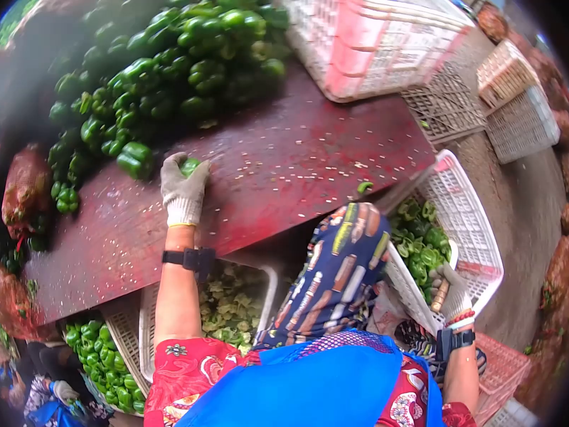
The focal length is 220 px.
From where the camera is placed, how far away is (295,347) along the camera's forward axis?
29.1cm

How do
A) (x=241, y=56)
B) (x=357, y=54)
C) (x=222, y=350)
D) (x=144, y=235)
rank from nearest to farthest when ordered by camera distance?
1. (x=222, y=350)
2. (x=357, y=54)
3. (x=241, y=56)
4. (x=144, y=235)

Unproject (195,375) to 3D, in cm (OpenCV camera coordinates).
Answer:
(-9.5, 18.0, 17.9)

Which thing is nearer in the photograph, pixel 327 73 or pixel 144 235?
pixel 327 73

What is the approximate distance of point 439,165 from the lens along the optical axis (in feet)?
1.83

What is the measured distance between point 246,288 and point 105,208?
19.73 inches

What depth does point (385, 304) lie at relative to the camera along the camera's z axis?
69.8 cm

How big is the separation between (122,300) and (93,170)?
48.1 cm

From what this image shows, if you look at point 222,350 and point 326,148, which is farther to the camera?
point 326,148

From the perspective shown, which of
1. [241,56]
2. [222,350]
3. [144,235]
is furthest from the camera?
[144,235]

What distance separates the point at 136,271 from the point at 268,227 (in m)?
0.34

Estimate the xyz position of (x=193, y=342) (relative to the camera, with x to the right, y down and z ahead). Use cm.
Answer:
(-12.6, 18.5, 25.4)

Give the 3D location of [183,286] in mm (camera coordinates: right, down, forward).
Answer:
(-162, 117, 313)

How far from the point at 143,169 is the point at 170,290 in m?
0.28

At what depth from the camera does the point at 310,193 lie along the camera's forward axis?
43.4 cm

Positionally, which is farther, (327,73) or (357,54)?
(327,73)

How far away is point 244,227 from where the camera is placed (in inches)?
16.87

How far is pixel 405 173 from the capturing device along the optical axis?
43.1cm

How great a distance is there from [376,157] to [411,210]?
0.39m

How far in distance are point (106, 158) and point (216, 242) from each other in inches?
16.82

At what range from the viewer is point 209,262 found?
15.41 inches

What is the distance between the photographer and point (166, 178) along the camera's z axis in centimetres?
35.3

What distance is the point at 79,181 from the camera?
44.9cm
